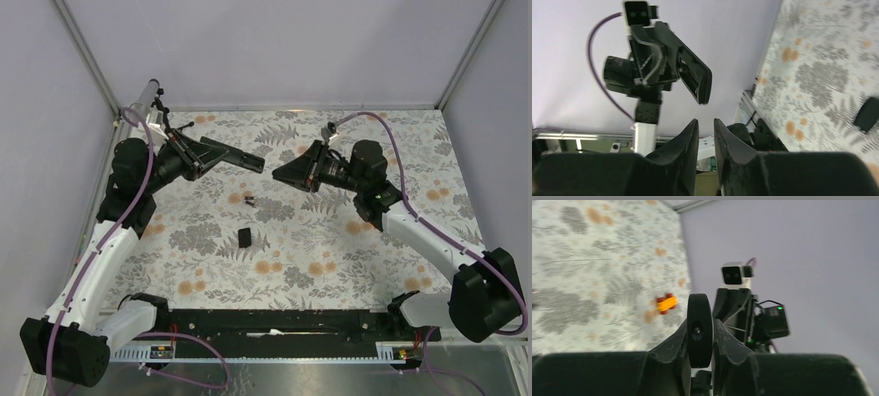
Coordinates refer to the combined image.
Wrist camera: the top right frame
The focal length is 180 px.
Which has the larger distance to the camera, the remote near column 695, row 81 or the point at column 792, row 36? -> the point at column 792, row 36
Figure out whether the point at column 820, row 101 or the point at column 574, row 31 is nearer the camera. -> the point at column 820, row 101
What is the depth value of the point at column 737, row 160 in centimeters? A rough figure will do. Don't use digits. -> six centimetres
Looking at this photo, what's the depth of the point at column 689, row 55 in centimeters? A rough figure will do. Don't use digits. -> seventeen centimetres
